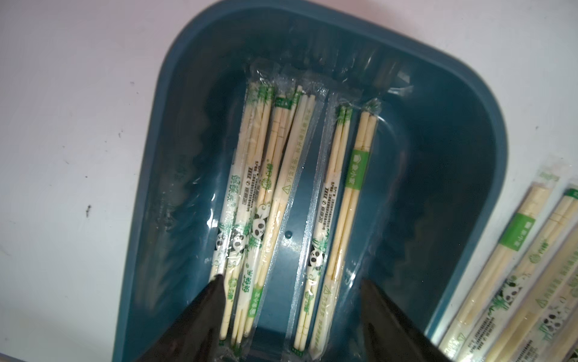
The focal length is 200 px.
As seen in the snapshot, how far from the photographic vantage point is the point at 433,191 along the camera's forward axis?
125 millimetres

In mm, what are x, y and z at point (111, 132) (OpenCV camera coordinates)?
(-137, -33, 156)

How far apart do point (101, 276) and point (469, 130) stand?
0.287m

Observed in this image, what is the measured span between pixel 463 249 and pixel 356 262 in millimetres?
81

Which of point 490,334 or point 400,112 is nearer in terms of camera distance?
point 400,112

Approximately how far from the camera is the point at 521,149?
0.492ft

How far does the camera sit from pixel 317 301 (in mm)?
174

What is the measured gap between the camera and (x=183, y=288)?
165 millimetres

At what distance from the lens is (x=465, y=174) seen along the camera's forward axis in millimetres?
107

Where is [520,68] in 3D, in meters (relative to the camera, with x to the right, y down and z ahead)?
(0.162, -0.072, 0.141)

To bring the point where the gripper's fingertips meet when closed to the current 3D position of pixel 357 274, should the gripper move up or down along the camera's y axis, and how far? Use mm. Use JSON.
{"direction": "down", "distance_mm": 25}

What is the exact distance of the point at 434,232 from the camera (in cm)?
11.8

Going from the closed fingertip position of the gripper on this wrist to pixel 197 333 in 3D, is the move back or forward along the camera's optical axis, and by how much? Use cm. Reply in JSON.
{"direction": "back", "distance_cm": 1.8}

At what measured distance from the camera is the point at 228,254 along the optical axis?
0.514ft

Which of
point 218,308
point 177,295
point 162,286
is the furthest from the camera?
point 177,295

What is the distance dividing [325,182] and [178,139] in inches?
4.02

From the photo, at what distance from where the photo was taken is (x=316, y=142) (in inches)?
5.97

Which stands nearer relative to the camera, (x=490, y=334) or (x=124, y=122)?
(x=124, y=122)

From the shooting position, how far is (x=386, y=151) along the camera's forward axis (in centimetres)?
15.2

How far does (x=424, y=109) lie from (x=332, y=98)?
5.7cm

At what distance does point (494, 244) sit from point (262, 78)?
0.217 metres

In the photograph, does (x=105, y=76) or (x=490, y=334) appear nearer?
(x=105, y=76)

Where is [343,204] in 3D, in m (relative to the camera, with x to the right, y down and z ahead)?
(0.041, 0.018, 0.153)

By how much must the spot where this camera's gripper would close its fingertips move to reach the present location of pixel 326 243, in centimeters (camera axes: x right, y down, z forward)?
(3.0, -0.1, 6.7)

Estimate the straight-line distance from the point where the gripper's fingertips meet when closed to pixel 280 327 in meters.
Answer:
0.112

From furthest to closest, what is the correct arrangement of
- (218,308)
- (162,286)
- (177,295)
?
(177,295) → (162,286) → (218,308)

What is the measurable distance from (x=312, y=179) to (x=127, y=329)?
14.0 centimetres
